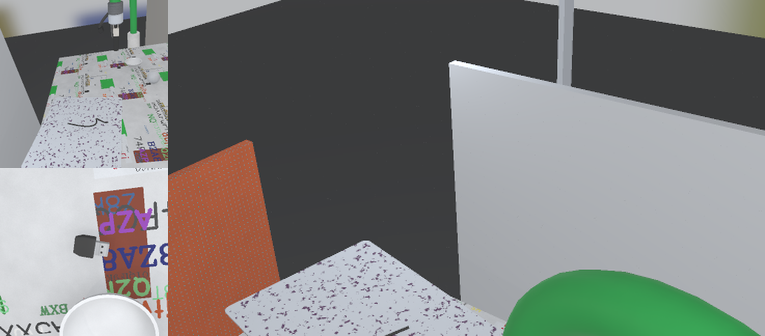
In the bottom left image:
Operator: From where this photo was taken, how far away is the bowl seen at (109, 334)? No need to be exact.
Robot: It's roughly 25 centimeters from the lens.
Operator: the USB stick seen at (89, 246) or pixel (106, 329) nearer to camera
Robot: The USB stick seen at (89, 246) is the nearer one.
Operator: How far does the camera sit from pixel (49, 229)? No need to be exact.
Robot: It's roughly 22 centimeters from the lens.
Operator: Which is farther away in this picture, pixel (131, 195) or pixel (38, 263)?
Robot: Pixel (38, 263) is more distant.
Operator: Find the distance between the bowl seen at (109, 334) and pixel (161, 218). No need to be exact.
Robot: About 13 centimeters.
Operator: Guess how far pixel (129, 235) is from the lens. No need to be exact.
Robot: It's roughly 21 centimeters from the lens.
